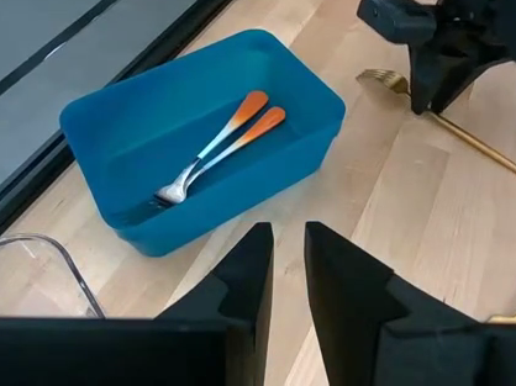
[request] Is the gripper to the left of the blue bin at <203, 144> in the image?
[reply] No
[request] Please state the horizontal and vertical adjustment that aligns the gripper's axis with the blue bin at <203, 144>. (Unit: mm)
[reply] Left by 53 millimetres; down by 47 millimetres
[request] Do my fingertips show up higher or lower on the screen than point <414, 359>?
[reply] Higher
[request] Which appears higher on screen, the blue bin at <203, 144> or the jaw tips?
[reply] The blue bin at <203, 144>
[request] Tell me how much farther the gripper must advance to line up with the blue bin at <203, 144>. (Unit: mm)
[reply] 247 millimetres
